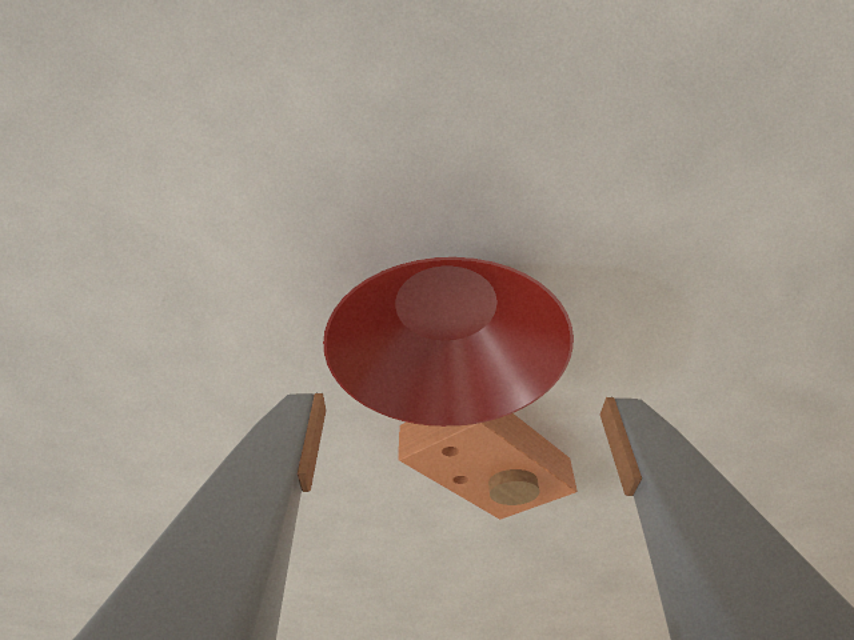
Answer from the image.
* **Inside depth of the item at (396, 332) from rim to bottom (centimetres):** 2.6
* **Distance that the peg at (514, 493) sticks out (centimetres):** 0.7
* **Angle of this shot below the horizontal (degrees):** 46
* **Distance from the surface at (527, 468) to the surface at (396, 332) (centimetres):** 10.6
